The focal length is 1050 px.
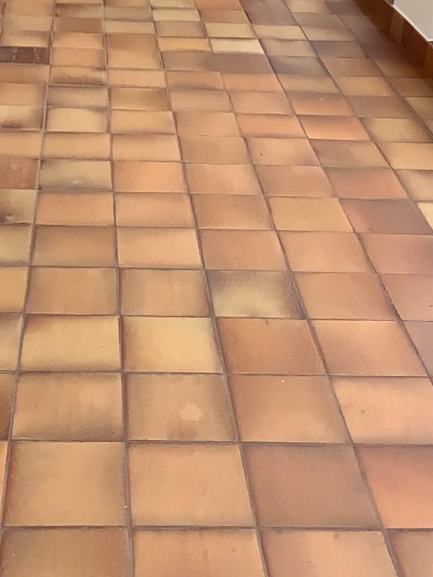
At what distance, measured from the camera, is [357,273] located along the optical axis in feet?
10.0

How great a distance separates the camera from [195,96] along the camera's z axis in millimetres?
4193

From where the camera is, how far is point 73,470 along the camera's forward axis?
2211 mm

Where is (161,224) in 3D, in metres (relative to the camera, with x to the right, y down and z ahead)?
(-0.17, -0.20, 3.22)

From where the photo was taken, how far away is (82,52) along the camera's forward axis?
4.56 m

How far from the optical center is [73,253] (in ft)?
9.85

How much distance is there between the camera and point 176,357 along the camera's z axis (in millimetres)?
2604

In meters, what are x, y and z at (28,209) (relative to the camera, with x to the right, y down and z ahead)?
(-0.58, -0.24, 3.22)

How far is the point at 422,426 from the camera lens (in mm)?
2465

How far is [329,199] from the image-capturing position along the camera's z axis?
3.47 m

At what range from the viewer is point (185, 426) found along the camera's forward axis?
238 cm

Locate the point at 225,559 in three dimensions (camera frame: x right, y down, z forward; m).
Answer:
(0.01, 0.50, 2.04)
